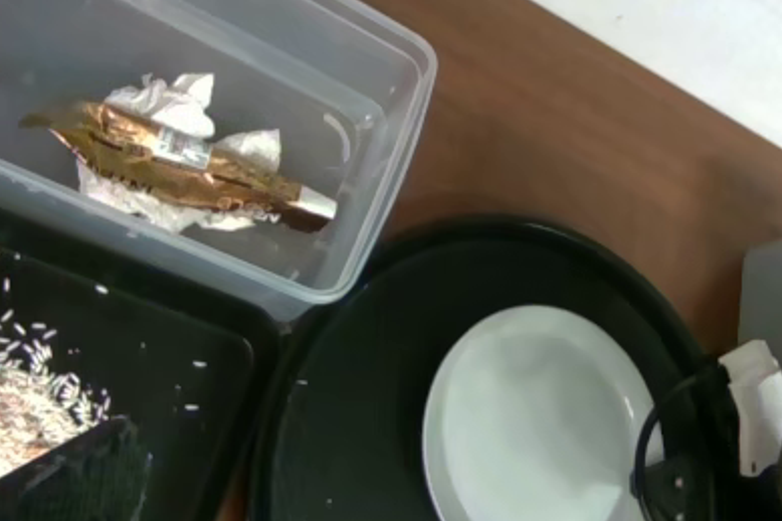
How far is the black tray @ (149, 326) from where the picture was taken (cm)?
The camera is 37.8 cm from the black tray @ (149, 326).
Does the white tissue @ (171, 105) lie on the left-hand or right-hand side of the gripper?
I'd say left.
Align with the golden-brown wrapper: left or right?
Left.
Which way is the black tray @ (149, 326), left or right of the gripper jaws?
Left, I think.
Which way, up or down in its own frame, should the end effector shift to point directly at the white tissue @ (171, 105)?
To aim directly at the white tissue @ (171, 105), the end effector must shift, in its own frame, down.
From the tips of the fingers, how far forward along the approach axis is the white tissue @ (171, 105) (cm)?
About 30.0 cm.
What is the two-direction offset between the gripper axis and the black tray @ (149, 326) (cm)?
To center the black tray @ (149, 326) on the tool axis, the gripper moves 18.7 cm to the left and 15.0 cm down.
